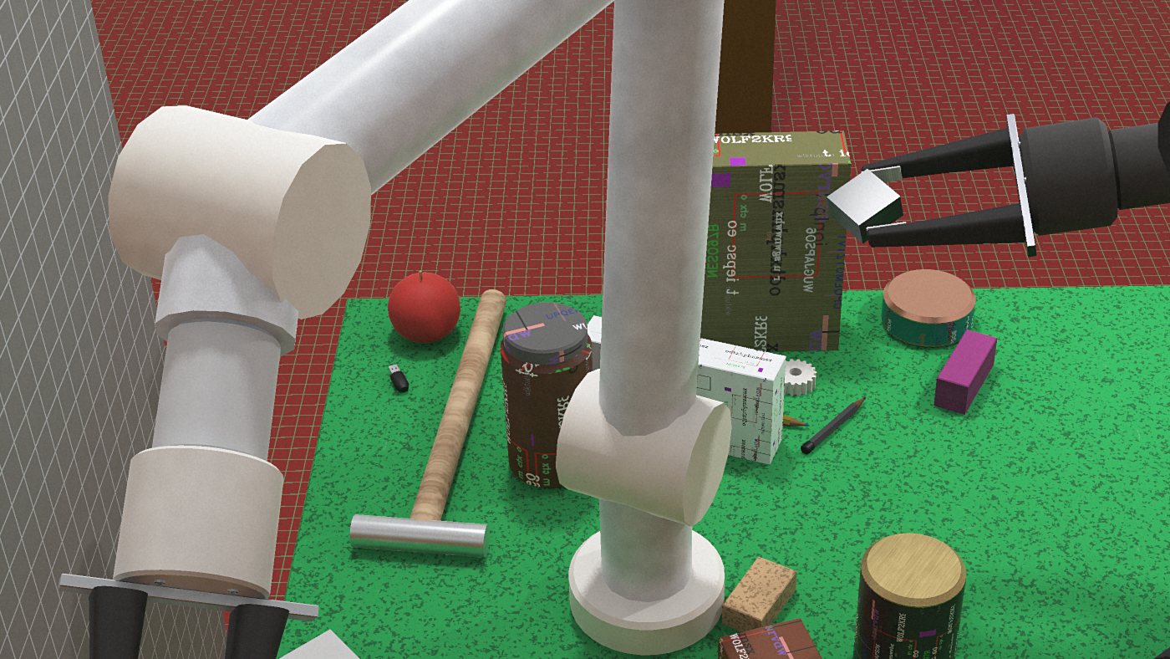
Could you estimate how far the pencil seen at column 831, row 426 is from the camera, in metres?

1.5 meters

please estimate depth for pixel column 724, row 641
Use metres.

1.3 meters

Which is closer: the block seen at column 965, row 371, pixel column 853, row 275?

the block seen at column 965, row 371

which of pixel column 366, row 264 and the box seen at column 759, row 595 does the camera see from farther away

pixel column 366, row 264

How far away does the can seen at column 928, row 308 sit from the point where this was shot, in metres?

1.6 meters

